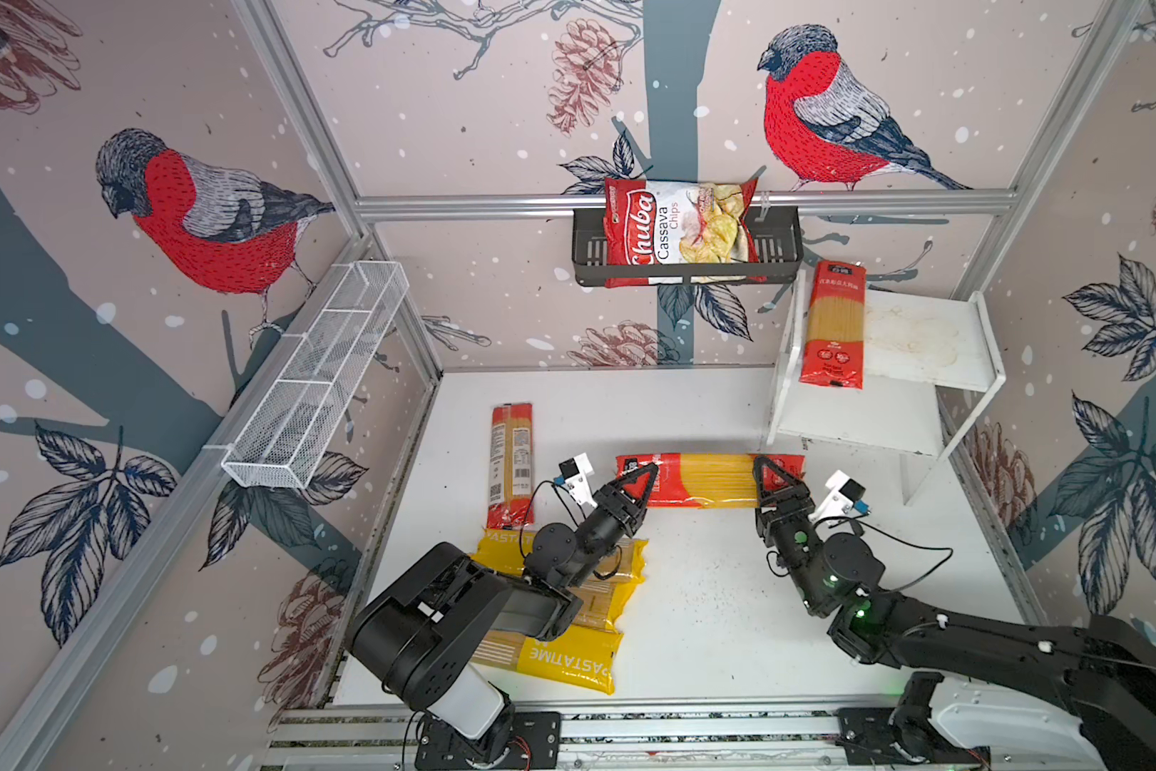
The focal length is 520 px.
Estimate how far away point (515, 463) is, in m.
1.037
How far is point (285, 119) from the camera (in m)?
0.808
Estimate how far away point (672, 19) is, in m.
0.774
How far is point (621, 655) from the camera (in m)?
0.818
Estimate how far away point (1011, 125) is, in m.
0.870
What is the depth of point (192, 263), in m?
0.648
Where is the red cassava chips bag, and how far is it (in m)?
(647, 221), 0.886 m
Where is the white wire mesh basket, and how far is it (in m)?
(284, 437), 0.718 m
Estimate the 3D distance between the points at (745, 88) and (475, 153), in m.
0.473
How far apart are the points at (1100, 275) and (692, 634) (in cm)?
82.1
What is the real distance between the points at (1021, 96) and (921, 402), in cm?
52.0
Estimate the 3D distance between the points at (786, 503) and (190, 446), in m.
0.750
